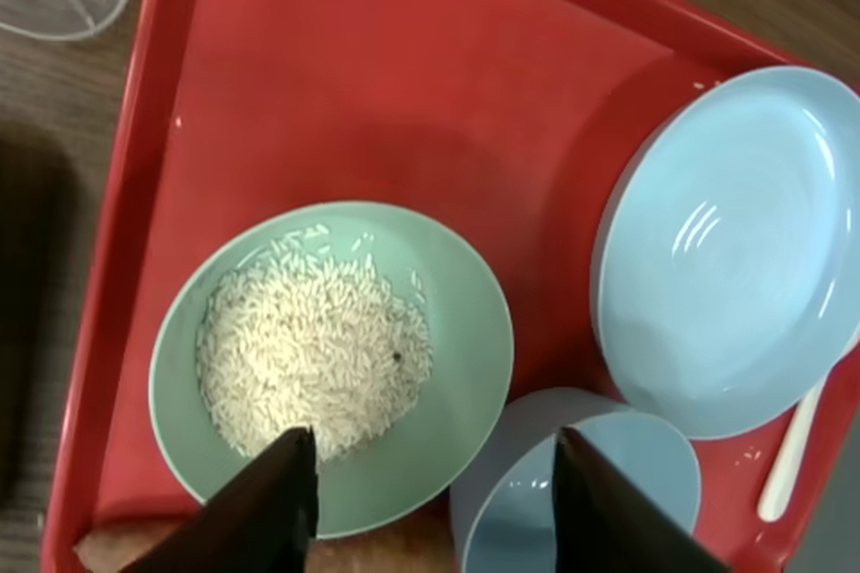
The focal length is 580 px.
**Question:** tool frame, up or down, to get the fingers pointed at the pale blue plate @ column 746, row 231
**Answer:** down

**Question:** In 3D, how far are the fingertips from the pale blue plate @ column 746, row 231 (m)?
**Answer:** 0.261

